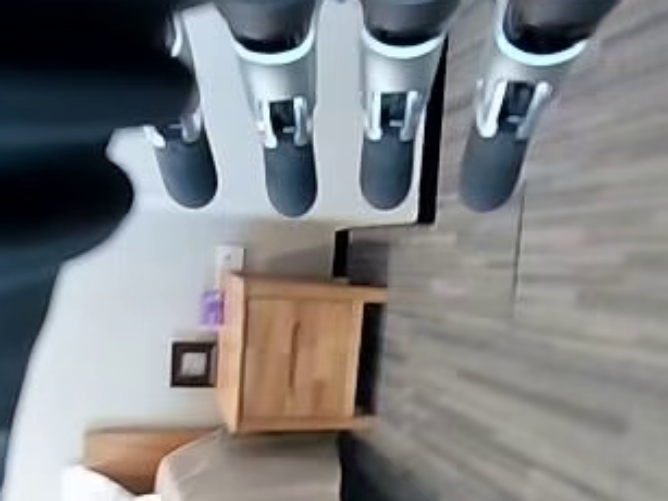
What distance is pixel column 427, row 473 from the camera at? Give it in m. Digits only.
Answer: 1.49
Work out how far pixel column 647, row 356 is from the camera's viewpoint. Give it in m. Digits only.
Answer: 0.95
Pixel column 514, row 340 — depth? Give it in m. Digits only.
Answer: 1.23
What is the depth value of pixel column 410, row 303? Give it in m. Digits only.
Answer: 1.61
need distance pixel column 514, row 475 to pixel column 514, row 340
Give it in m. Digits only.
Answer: 0.24
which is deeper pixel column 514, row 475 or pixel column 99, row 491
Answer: pixel column 99, row 491
